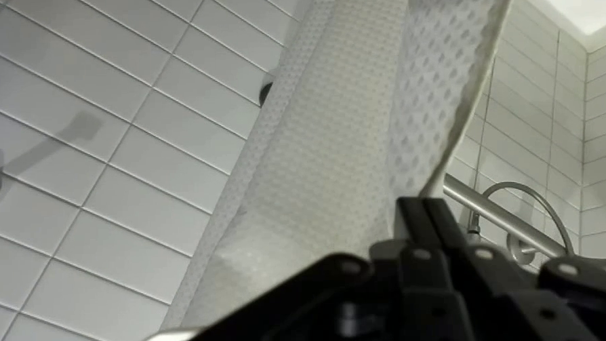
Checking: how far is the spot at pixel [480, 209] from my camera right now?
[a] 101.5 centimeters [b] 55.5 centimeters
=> [a]
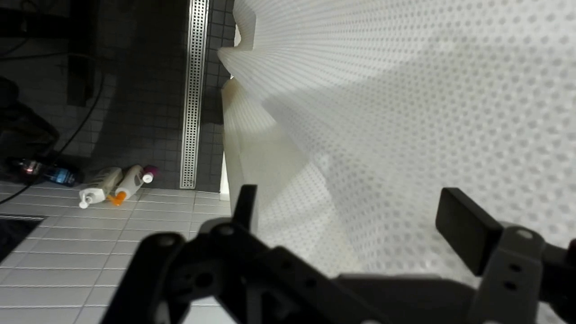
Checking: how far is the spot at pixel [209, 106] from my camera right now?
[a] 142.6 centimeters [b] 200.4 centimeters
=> [a]
